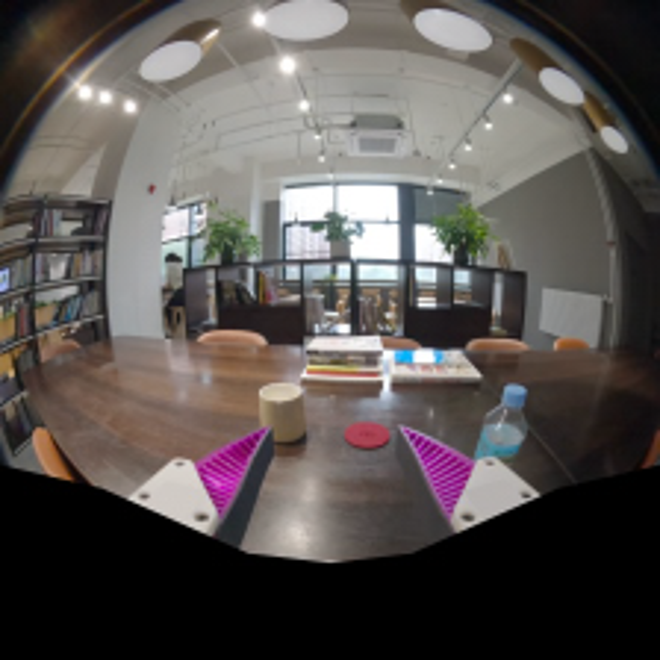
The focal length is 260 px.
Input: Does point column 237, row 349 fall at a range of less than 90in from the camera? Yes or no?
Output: Yes
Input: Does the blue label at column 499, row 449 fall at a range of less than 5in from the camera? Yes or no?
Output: No
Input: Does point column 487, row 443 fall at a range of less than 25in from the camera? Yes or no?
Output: Yes
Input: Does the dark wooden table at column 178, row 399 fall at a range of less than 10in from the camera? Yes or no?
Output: No
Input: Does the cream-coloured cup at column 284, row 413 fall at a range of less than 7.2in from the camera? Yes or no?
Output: No
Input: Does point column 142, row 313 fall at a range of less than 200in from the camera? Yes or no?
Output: Yes
